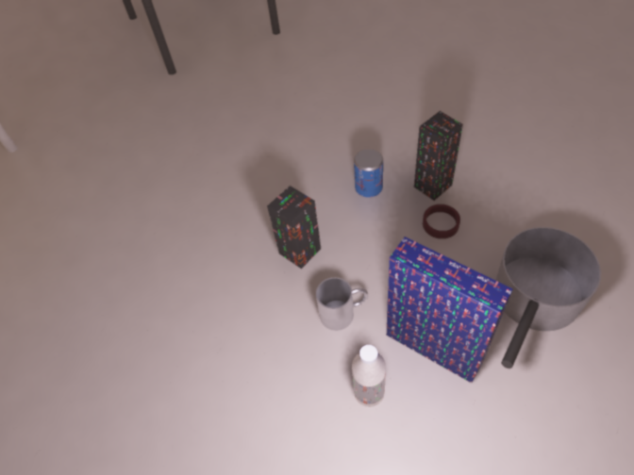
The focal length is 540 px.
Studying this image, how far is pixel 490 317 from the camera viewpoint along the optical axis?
872 millimetres

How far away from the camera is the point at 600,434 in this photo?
101.0 cm

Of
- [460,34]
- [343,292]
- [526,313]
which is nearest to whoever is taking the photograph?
[526,313]

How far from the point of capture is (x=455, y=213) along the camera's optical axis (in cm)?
132.4

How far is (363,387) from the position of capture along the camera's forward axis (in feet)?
3.296

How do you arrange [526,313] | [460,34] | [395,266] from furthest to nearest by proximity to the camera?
[460,34] > [526,313] > [395,266]

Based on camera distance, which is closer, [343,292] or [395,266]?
[395,266]

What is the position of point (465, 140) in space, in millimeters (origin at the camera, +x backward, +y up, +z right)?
(-1500, 272, 418)

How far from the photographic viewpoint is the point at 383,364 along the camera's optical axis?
98.6cm

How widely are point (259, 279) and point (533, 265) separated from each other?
64.3cm

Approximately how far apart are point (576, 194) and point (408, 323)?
632 mm

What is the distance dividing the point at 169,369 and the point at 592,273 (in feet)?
3.038

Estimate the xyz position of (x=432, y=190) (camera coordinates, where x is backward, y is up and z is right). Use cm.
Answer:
(-135.9, 11.8, 29.3)

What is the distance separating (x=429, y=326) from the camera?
3.353 feet

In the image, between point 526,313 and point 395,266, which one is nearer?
point 395,266

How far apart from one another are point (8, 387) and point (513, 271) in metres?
1.128

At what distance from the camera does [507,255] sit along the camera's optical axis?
1.201 meters

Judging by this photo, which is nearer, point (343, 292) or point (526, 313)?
point (526, 313)

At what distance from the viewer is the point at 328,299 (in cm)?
121.8

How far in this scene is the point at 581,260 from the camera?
1.162 meters

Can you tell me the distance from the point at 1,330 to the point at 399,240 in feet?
3.060

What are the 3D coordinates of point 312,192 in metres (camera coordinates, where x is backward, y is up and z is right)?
(-1.432, 0.118, -0.010)

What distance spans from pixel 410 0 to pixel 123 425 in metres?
1.647
